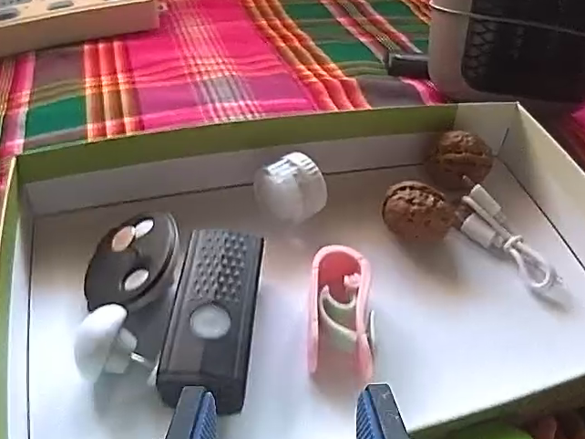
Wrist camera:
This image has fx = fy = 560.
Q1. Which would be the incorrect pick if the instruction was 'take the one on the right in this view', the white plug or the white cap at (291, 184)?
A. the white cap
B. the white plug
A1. B

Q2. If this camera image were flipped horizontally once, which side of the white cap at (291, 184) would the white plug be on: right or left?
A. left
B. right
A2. B

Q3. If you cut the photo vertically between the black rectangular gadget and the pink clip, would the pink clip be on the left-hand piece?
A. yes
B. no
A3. B

